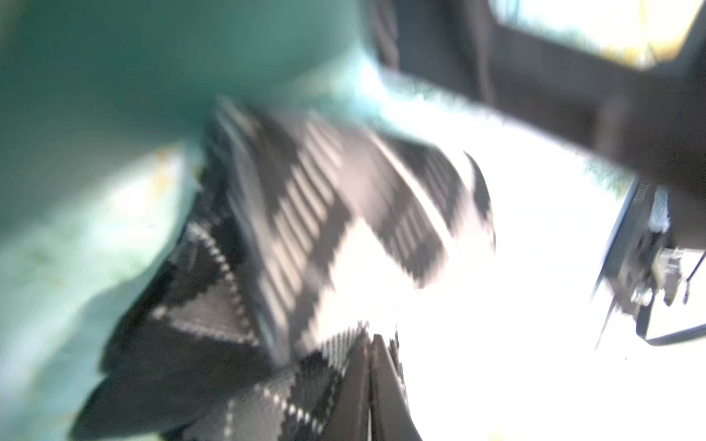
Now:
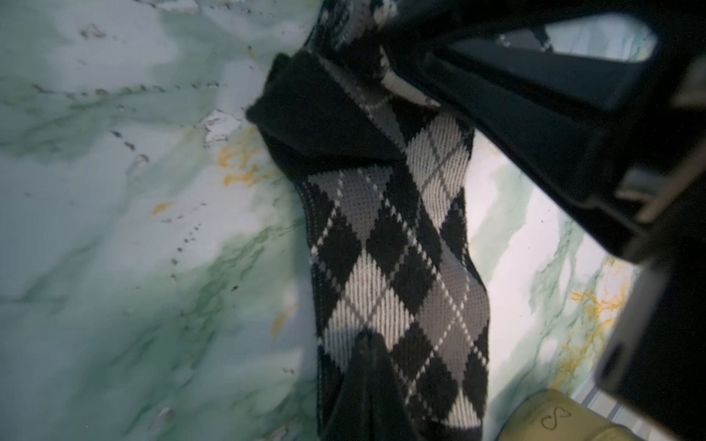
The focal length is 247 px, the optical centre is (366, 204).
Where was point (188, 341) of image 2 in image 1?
out of view
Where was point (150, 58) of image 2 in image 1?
out of view
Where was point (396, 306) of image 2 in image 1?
out of view
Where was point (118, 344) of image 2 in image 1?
out of view
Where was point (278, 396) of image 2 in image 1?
out of view
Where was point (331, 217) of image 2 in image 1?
out of view
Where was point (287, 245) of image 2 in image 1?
out of view
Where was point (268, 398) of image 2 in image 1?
out of view
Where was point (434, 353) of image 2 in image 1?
out of view
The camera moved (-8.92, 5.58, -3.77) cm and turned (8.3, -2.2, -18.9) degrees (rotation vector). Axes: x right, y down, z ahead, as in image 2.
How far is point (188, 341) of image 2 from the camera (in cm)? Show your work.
Same point in image 1: out of view, so can't triangulate
Depth ≈ 7.7 cm
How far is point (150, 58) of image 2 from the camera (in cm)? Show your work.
Same point in image 1: out of view, so can't triangulate
Depth ≈ 7.4 cm
